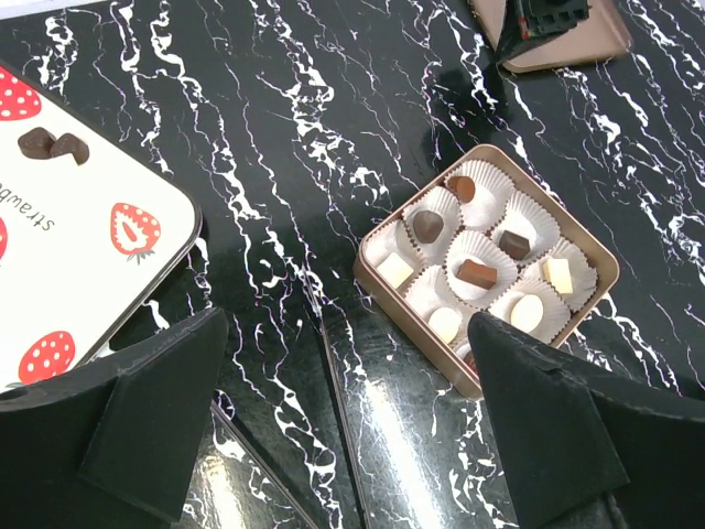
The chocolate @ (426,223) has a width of 3.1cm.
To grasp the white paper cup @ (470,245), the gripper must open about 6.8cm.
